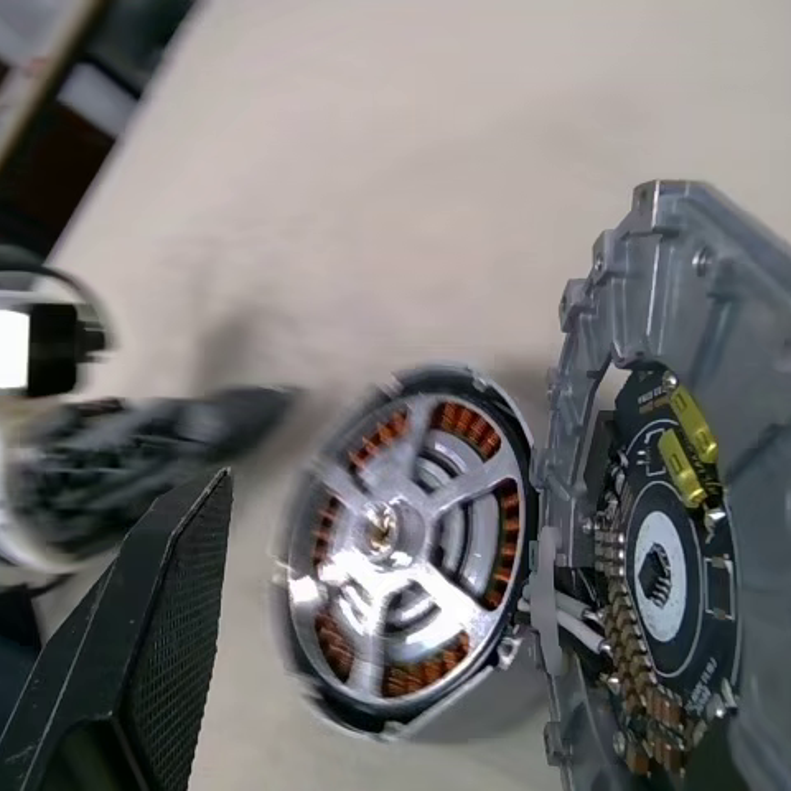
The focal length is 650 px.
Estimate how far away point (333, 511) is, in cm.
17.1
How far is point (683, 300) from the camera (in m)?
0.08
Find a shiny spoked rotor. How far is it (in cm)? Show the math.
Location: (407, 534)
Endpoints: (392, 719), (421, 381)
Size in the image = sqrt((421 - 392)^2 + (719 - 381)^2) = 339 px
Actual size: about 7.9 cm
Depth = focal length * actual size / size in the image = 650 * 7.9 / 339 = 15.1 cm
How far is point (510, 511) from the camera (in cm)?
13.6
